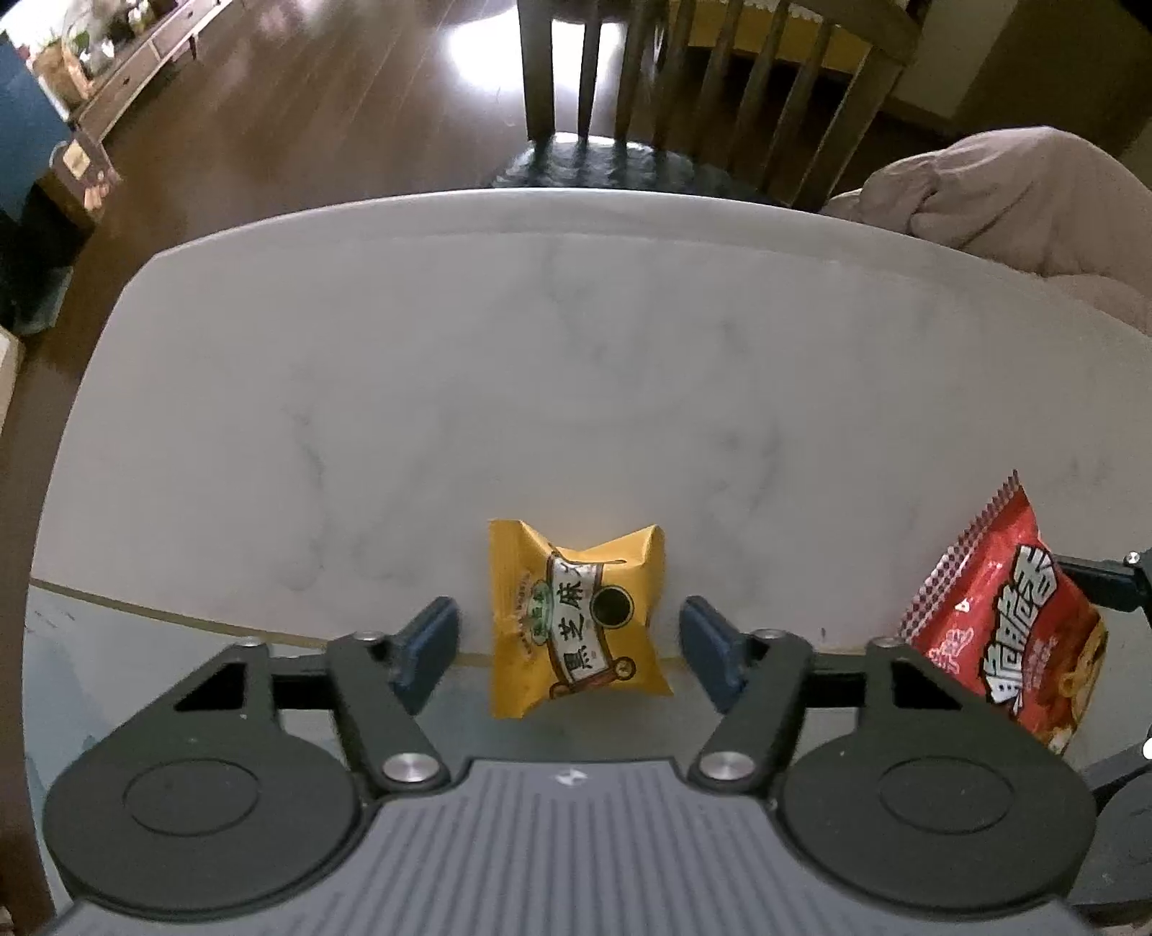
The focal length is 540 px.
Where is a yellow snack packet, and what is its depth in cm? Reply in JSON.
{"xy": [569, 612], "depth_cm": 14.3}
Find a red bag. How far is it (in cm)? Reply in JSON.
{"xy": [998, 615], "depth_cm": 14.1}
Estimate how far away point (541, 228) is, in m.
0.203
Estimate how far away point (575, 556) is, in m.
0.160
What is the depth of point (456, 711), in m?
0.156
